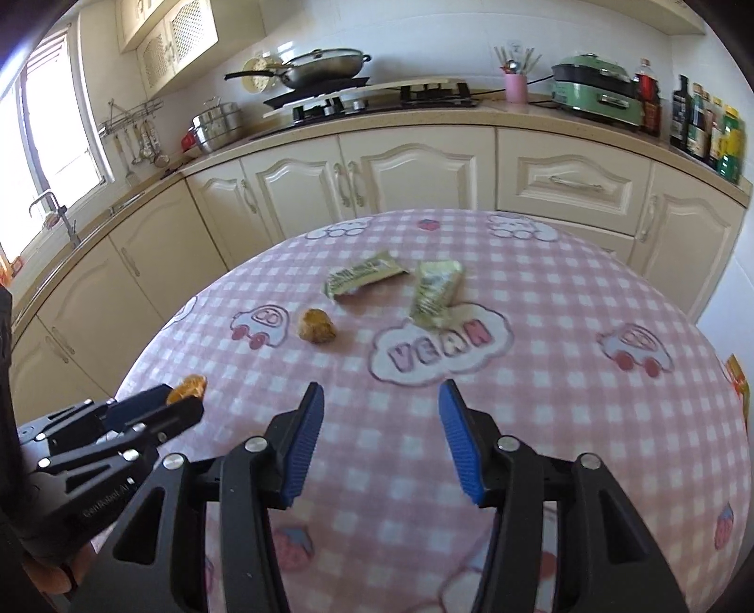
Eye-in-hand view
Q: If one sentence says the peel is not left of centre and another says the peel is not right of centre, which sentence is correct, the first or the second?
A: The second.
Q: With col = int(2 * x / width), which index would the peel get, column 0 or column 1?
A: Column 0.
